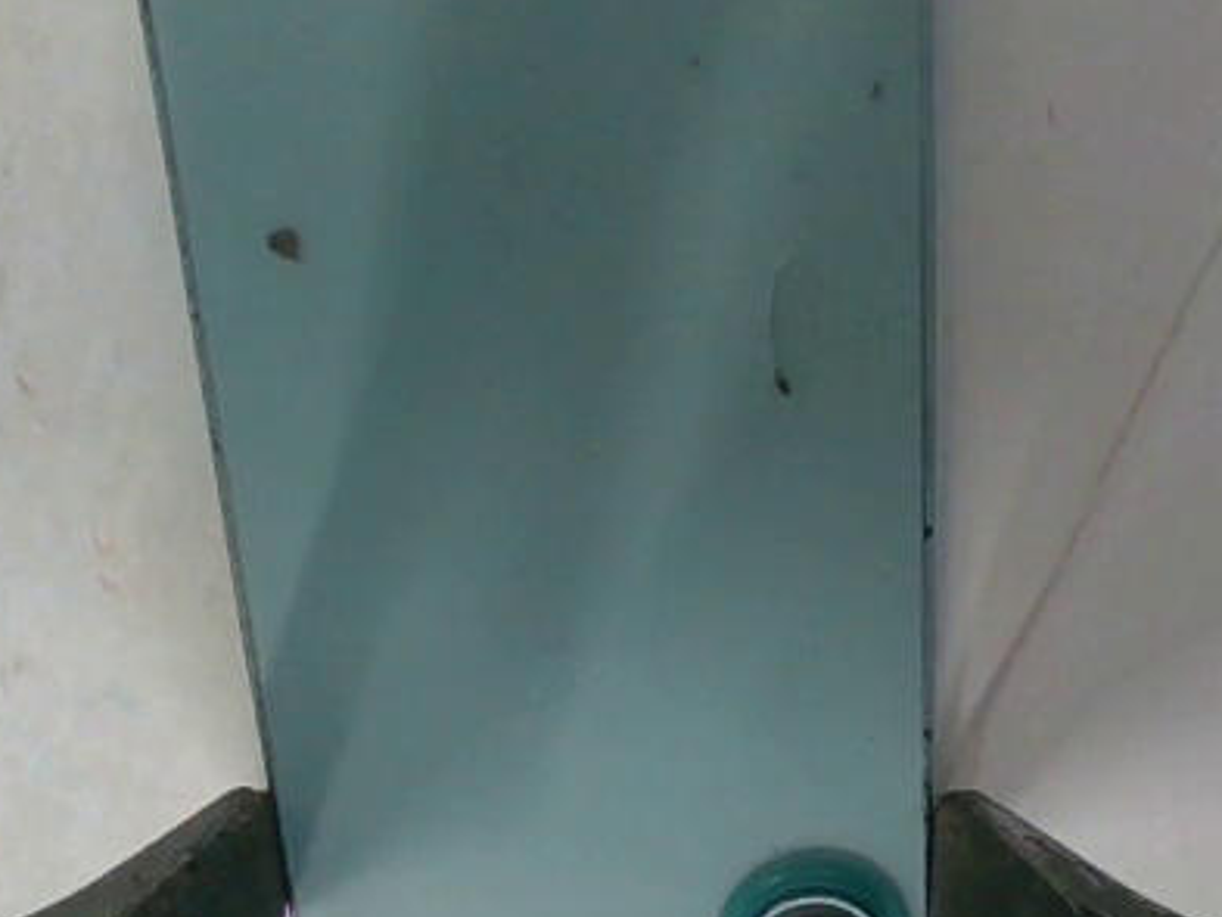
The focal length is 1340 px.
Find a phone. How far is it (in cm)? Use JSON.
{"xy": [548, 135], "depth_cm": 12.5}
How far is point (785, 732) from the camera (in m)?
0.142
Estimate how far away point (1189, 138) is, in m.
0.127
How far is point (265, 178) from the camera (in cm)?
12.7
